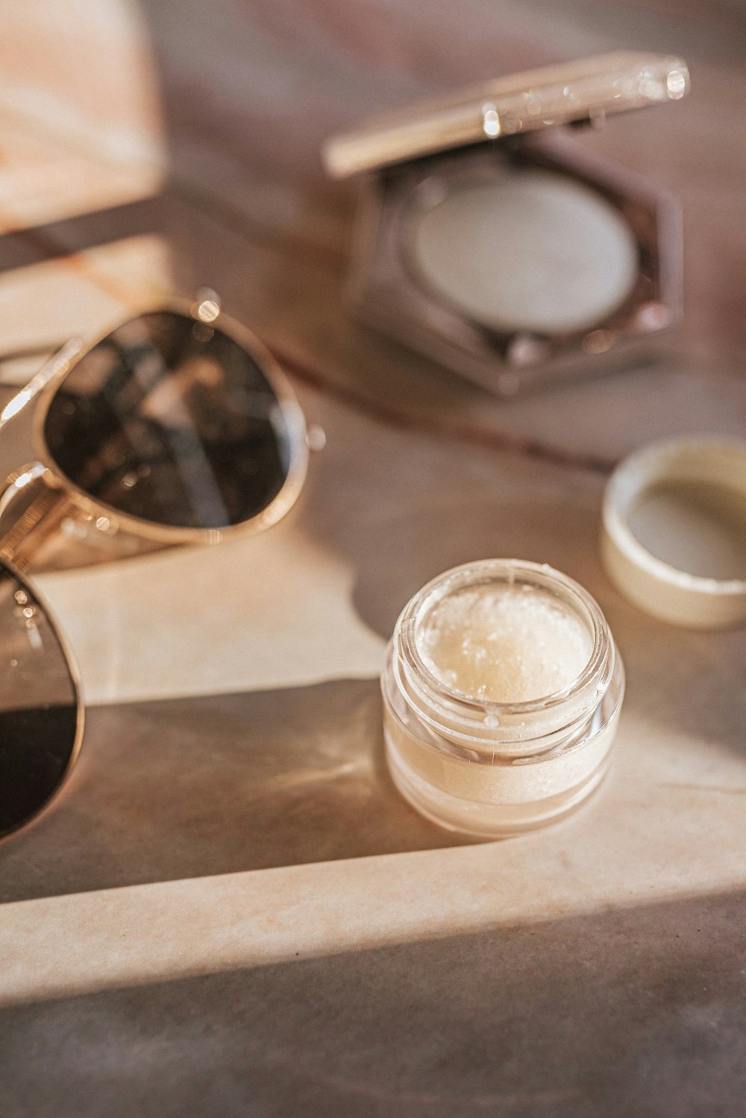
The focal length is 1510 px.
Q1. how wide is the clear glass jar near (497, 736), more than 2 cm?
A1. yes

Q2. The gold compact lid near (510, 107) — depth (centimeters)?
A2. about 30 cm

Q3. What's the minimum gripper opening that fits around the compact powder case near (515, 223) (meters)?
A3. about 0.07 m

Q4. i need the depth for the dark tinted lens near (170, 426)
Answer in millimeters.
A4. about 296 mm

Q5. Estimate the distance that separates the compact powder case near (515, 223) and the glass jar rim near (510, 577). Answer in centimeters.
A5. about 10 cm

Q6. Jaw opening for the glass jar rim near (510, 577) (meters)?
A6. about 0.03 m

